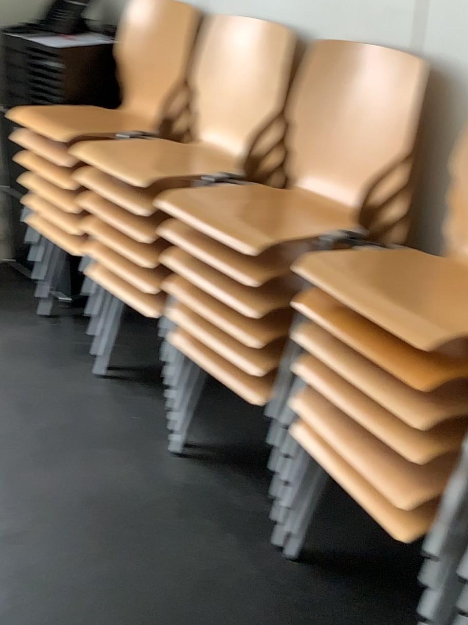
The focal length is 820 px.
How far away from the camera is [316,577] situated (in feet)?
6.98

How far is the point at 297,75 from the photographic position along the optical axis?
7.69 ft

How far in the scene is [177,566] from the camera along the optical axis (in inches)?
84.2

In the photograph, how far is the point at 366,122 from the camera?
2.06m

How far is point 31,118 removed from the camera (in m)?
2.74

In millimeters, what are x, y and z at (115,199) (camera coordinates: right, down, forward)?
(-350, -334, 2417)

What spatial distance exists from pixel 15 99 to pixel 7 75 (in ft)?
0.36

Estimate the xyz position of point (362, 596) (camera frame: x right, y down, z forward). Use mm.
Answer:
(316, 695, 2082)

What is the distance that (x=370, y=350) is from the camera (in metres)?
1.66

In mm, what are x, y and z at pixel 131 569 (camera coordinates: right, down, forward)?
(-256, 639, 2120)

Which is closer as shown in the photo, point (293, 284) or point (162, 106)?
point (293, 284)

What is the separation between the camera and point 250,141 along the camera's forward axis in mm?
2455

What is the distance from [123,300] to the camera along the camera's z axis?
8.33ft

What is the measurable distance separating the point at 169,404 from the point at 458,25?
135 cm

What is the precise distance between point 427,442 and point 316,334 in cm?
33

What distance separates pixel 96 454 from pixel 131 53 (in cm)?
140

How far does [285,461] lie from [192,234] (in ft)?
2.06

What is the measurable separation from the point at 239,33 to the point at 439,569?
1628mm

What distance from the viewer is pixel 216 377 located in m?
2.17
